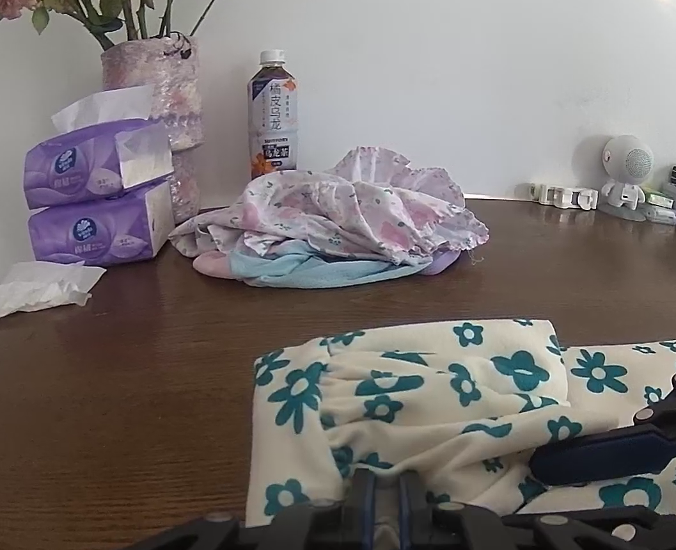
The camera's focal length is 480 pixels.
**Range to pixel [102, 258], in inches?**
around 17.2 in

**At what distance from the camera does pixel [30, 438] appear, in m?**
around 0.211 m

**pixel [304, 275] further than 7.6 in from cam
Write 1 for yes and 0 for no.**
1

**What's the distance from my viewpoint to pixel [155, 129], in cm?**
around 44.0 cm

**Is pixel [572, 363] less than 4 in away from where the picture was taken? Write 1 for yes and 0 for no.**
0

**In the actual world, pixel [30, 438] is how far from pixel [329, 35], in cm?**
around 59.0 cm

